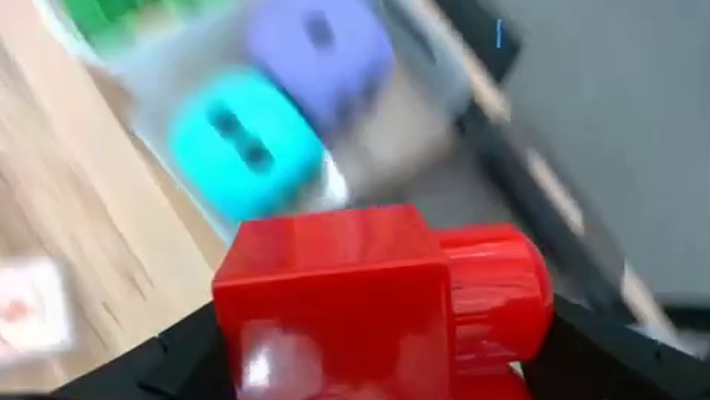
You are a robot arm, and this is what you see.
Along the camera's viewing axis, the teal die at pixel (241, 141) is twelve inches out.
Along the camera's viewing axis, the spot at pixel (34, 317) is thirteen inches out.
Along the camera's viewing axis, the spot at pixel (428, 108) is fifteen inches out.
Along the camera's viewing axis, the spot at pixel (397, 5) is thirteen inches out.
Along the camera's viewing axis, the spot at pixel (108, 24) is fourteen inches out.
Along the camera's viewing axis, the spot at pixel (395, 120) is fifteen inches out.
